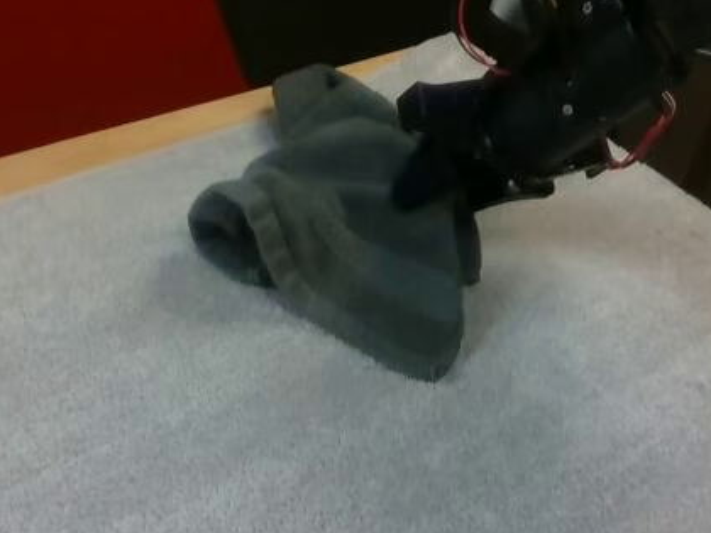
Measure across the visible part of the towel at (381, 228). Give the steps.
Physical size ≈ 14.8 cm
Edge pixels: (256, 157), (475, 282)
Size in the image = √((475 - 256)² + (282 - 157)²) = 252 px
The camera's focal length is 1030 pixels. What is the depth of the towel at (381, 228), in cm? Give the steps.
Depth = focal length · physical size / size in the image = 1030 · 14.8 / 252 = 60.5 cm
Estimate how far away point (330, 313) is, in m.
0.558
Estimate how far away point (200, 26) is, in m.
0.938
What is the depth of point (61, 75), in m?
0.887
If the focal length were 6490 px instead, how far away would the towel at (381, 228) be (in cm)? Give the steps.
Depth = focal length · physical size / size in the image = 6490 · 14.8 / 252 = 381.2 cm
